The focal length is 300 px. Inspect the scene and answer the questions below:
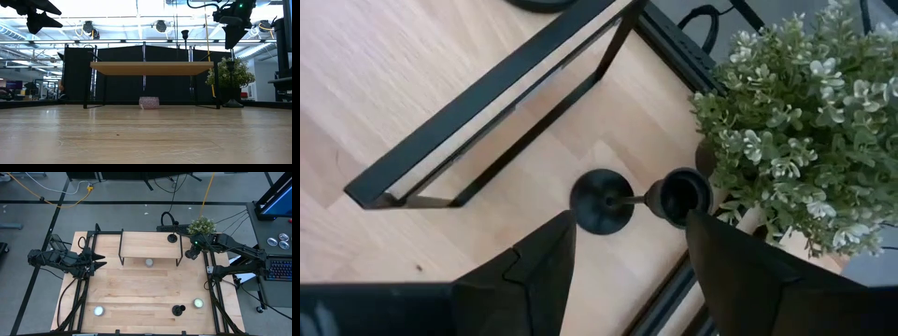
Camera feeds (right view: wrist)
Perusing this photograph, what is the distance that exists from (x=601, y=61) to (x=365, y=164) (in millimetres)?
240

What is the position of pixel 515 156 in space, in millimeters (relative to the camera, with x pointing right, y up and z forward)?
(-85, 13, 301)

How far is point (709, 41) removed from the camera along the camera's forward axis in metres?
1.158

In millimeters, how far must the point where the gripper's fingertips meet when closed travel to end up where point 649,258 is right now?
228

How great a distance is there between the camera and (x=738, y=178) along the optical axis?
222mm

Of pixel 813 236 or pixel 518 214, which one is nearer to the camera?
pixel 813 236

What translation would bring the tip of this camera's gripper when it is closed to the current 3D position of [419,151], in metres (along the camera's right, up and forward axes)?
(-0.083, 0.026, 0.012)

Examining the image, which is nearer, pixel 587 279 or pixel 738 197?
pixel 738 197

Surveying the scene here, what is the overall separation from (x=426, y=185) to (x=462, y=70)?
0.606 feet

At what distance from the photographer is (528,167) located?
11.91 inches

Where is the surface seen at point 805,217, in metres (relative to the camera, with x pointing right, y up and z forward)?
(0.131, -0.030, 0.190)

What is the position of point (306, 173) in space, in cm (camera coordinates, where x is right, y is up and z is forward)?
(-25.4, -0.3, 25.9)

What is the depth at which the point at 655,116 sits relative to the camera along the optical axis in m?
0.343

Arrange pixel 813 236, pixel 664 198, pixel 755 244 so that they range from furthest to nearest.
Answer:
pixel 813 236 > pixel 664 198 > pixel 755 244

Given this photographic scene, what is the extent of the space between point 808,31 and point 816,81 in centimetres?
4.5

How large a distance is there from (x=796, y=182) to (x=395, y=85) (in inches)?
13.50

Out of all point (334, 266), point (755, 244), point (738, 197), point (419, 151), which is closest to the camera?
point (755, 244)

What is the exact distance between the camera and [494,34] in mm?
311

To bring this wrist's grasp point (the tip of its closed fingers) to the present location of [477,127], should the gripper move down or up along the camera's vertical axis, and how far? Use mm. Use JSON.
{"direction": "up", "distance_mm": 39}

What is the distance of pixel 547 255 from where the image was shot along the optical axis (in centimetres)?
7.1

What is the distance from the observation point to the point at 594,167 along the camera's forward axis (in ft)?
1.045

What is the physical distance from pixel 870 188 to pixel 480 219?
29.5cm

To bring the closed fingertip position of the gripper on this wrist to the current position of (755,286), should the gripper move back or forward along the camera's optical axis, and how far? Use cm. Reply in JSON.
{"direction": "back", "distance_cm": 4.4}

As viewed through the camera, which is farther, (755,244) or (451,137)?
(451,137)

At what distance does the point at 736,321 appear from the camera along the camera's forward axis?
0.073 metres

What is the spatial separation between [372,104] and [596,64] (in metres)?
0.221

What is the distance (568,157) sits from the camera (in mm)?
313
